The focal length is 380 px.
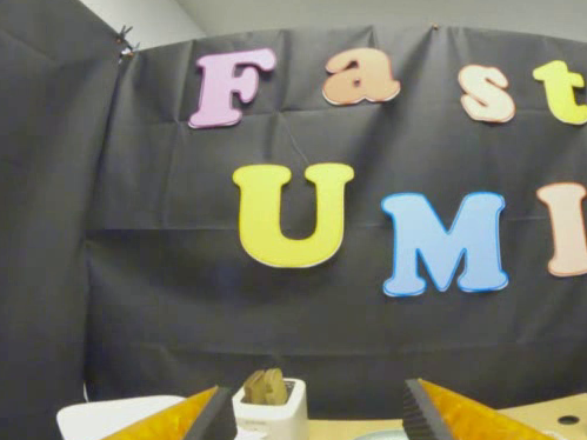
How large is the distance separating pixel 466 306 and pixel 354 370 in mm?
387

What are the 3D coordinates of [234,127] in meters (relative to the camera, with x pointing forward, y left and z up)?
(1.230, 0.202, 0.355)

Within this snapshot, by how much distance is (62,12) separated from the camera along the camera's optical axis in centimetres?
100.7

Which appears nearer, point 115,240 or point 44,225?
point 44,225

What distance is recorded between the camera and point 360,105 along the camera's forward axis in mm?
1163

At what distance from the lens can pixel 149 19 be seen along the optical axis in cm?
235.0

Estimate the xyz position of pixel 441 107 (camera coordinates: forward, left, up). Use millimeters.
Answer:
(1109, -479, 419)

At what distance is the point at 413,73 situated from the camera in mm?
1155

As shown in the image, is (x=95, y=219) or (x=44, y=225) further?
(x=95, y=219)

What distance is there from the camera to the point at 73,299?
1.099 meters

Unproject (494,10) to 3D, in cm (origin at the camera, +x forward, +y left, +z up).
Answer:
(220.0, -154.7, 189.1)

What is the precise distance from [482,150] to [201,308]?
104.1 cm

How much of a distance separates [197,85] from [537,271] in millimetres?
1382

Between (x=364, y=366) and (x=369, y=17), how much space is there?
115.57 inches

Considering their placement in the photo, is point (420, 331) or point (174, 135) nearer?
point (420, 331)

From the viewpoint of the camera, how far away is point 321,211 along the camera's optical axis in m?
1.098

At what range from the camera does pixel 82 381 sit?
1.058m

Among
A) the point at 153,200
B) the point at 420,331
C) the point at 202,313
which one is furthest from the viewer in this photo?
the point at 153,200

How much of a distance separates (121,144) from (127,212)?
1.040 feet

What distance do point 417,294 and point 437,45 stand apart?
100.0cm

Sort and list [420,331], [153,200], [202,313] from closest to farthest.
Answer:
[420,331] → [202,313] → [153,200]

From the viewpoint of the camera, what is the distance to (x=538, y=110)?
3.451 feet

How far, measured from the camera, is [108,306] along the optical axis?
1141mm
